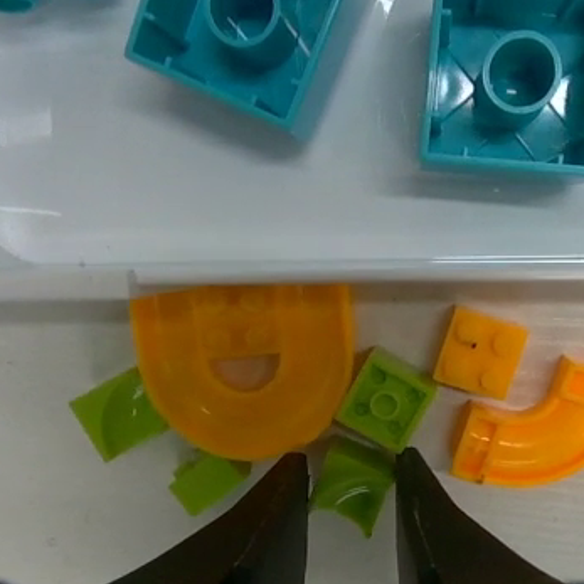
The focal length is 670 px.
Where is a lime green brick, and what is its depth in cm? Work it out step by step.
Pixel: (115, 414)
Edge pixels: (86, 433), (147, 400)
Apparent span = √((147 − 86)² + (433 − 400)²) = 69 px
Physical span ≈ 1.6 cm
Distance from the camera = focal length × physical span / apparent span = 670 × 1.6 / 69 = 15.5 cm
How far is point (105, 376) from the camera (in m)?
0.156
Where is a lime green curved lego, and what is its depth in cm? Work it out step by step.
Pixel: (355, 482)
Edge pixels: (322, 473), (384, 498)
Apparent span = √((384 − 322)² + (498 − 473)²) = 67 px
Physical span ≈ 1.5 cm
Distance from the camera = focal length × physical span / apparent span = 670 × 1.5 / 67 = 15.0 cm
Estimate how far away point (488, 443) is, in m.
0.144
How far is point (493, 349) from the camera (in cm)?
13.7
